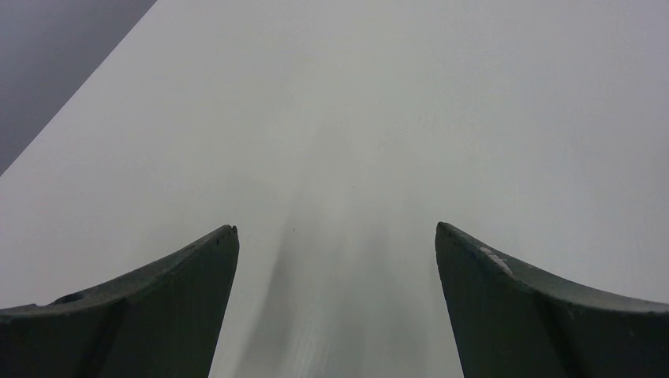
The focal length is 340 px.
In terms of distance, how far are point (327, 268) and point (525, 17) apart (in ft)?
1.03

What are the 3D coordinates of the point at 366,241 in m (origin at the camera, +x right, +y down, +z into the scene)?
(0.017, 0.033, 0.216)

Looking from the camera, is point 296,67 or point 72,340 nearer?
point 72,340

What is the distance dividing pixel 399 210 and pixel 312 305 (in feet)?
0.27

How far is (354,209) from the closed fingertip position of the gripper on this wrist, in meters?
0.08

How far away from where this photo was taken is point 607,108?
271 millimetres

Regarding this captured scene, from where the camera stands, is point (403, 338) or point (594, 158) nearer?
point (403, 338)

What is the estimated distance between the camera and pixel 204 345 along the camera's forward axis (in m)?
0.11

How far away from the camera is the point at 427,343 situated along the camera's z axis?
18.6 centimetres

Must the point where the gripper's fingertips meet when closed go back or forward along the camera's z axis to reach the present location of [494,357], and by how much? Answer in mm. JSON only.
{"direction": "back", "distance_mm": 55}

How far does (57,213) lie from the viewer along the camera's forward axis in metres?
0.22

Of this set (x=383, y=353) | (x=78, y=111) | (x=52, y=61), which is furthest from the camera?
(x=52, y=61)

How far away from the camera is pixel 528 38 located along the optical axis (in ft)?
1.03

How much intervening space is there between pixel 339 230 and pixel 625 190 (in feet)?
0.65

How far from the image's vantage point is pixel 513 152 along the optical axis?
25.0cm

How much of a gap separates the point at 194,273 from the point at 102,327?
4.0 cm

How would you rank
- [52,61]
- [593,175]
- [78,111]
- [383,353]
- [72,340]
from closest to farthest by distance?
1. [72,340]
2. [383,353]
3. [593,175]
4. [78,111]
5. [52,61]

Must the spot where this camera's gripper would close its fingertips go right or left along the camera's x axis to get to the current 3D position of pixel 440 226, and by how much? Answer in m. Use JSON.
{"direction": "right", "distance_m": 0.045}

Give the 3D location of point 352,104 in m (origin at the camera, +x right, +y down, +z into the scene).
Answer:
(0.010, -0.069, 0.274)

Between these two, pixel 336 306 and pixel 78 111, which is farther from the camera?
pixel 78 111

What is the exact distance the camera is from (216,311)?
0.397 ft

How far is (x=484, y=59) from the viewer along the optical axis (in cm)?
30.0

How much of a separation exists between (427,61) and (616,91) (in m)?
0.16

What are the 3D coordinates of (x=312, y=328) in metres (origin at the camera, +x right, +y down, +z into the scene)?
(-0.015, 0.078, 0.191)

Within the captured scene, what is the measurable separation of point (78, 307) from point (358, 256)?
161mm

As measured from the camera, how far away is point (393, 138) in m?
0.26

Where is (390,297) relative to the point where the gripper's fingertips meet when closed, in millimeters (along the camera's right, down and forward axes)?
(31, 44, 50)
